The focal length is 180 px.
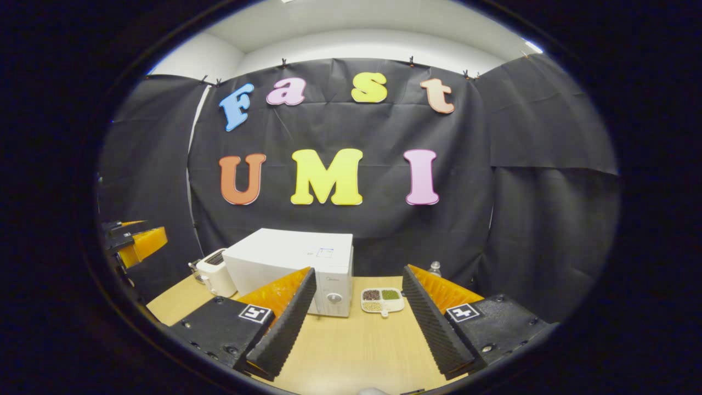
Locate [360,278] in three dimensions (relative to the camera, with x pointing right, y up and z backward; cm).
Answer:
(3.2, -41.0, -75.3)

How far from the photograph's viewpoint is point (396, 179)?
81.9 centimetres

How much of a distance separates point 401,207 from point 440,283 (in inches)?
29.68

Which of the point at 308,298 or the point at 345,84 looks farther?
the point at 345,84

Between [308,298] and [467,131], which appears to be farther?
[467,131]

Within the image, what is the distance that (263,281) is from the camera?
44.0 centimetres

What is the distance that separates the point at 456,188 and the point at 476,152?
273mm

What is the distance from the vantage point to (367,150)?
0.826 meters

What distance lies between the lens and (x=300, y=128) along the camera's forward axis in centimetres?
78.8

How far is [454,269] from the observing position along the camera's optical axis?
34.28 inches

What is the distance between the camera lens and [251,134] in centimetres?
76.1

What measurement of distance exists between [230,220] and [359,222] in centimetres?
74.9

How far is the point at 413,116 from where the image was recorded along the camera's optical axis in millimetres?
762

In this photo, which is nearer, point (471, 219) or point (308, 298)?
point (308, 298)

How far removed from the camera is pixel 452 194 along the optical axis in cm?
80.5

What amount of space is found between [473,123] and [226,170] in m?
1.432

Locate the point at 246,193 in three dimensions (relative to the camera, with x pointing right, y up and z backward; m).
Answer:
(-0.573, 0.053, -0.811)
